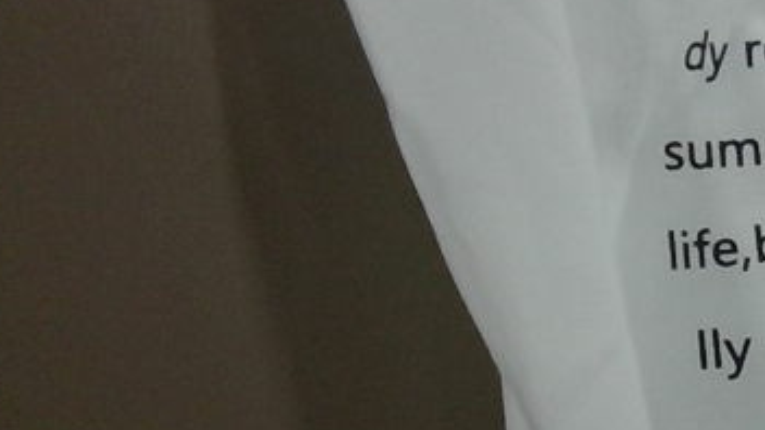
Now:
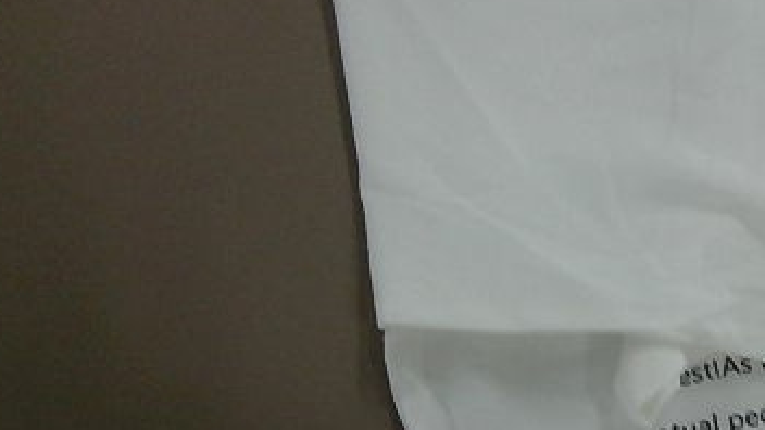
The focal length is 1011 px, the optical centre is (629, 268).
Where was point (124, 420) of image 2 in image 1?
out of view
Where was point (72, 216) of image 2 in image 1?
out of view
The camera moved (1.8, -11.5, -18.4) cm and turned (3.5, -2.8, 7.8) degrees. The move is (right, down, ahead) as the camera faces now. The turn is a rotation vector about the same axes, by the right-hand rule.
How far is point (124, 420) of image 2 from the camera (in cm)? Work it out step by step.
Same point in image 1: out of view, so can't triangulate
Depth by eye ≈ 37.6 cm
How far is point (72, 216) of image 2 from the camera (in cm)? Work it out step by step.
Same point in image 1: out of view, so can't triangulate
Depth by eye ≈ 38.2 cm
